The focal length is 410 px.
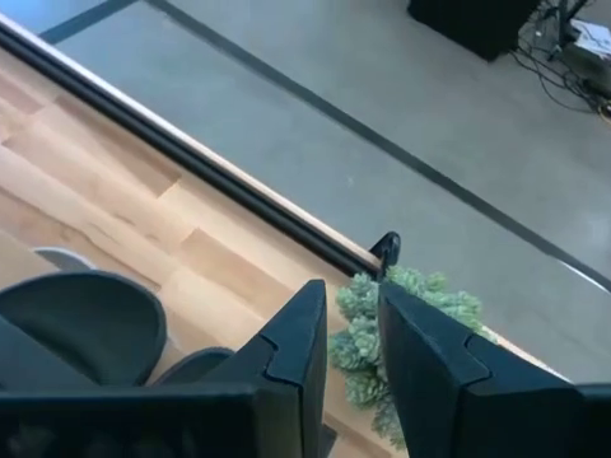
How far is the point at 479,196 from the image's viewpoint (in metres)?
1.862

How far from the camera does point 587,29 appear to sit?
8.526ft

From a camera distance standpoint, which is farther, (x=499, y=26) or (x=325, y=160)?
(x=499, y=26)

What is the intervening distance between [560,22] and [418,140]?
1.583 meters

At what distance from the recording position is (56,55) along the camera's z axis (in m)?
0.515

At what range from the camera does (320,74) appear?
1.977 meters

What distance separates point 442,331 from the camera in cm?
7.6

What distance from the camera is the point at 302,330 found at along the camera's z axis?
0.075 metres

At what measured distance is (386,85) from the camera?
81.33 inches

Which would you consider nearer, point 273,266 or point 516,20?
point 273,266

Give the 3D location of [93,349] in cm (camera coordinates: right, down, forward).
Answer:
(-11.5, 6.6, 23.1)

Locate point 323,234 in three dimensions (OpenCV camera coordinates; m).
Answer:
(0.022, 0.007, 0.488)

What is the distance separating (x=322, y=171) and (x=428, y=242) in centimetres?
51.3

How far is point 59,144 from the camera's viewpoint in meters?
0.471

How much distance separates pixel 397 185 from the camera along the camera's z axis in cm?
176.3

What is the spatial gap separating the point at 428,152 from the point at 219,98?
0.960m

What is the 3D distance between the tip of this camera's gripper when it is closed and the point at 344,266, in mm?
376

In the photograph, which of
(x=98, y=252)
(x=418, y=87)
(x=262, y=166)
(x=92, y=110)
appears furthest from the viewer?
(x=418, y=87)

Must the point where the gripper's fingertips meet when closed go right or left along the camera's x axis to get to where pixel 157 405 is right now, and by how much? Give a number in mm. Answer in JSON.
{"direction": "left", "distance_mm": 27}

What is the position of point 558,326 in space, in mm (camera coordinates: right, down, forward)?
(1026, 395, 1636)

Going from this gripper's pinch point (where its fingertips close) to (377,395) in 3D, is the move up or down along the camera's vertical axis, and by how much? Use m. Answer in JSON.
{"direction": "down", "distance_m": 0.116}

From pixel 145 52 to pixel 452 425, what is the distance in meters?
1.963

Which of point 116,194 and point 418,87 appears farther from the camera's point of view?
point 418,87

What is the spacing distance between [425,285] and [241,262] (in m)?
0.202

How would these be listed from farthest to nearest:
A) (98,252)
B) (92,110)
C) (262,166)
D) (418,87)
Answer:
(418,87) > (262,166) > (92,110) > (98,252)

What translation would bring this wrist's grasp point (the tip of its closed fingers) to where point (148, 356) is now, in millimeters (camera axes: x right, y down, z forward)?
(-102, 53, 126)

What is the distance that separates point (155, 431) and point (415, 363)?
0.188 feet
